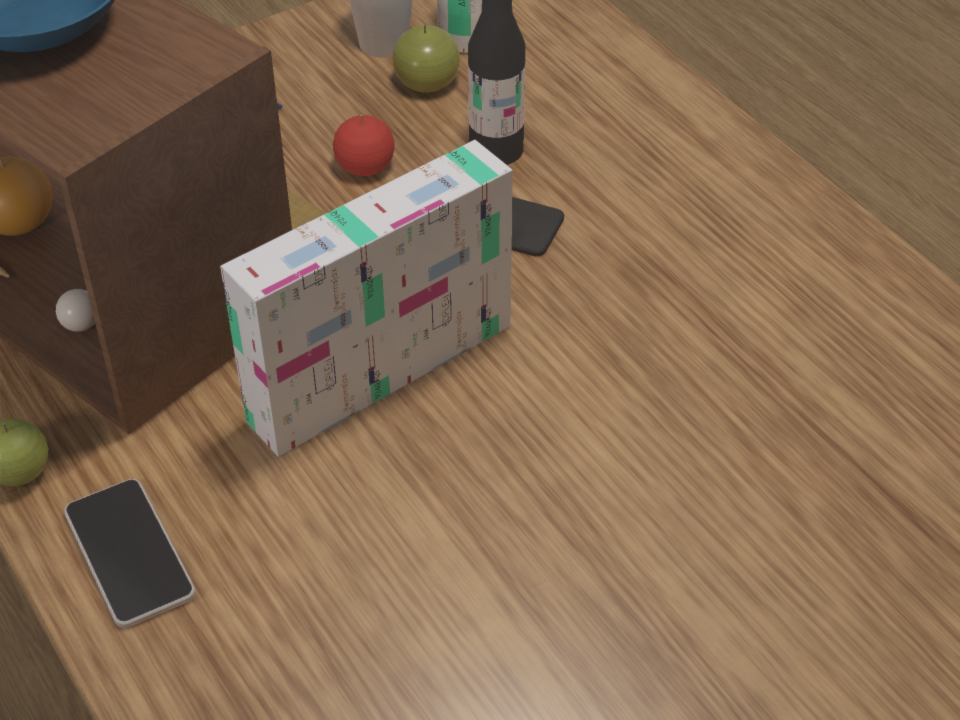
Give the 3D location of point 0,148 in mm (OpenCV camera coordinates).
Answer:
(-525, -231, 1771)

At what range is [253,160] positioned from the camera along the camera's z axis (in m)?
1.443

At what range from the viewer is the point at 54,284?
1.623m

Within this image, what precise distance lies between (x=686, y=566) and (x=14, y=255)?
29.83 inches

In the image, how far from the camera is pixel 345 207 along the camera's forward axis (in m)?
1.416

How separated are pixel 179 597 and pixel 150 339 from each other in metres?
0.240

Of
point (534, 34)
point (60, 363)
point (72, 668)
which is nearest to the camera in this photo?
point (72, 668)

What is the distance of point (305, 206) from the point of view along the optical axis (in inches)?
67.59

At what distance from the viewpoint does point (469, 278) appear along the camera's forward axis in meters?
1.506

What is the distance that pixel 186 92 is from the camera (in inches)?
53.13

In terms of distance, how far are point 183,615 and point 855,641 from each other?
1.841 ft

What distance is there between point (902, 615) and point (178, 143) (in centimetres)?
72.5

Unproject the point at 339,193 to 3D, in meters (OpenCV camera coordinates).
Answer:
(-0.151, -0.178, 1.735)

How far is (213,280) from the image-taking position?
1.483 m

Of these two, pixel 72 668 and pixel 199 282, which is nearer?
pixel 72 668

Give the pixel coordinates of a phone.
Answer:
(129, 553)

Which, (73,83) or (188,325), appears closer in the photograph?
(73,83)

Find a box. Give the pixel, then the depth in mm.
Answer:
(371,295), 1429 mm

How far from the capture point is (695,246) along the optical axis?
5.495 feet
